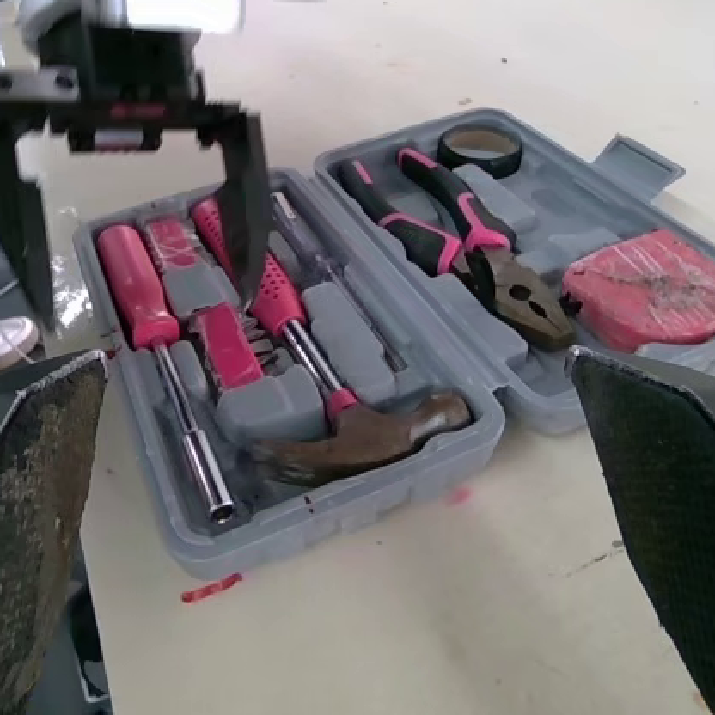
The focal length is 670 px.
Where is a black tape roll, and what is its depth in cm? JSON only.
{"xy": [488, 148], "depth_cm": 34.7}
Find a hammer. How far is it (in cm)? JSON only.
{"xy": [370, 440], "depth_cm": 22.4}
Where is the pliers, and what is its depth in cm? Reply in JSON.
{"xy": [476, 253], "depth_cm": 28.7}
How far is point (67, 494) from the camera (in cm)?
8.3
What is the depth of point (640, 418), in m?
0.083
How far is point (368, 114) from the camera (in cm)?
41.7
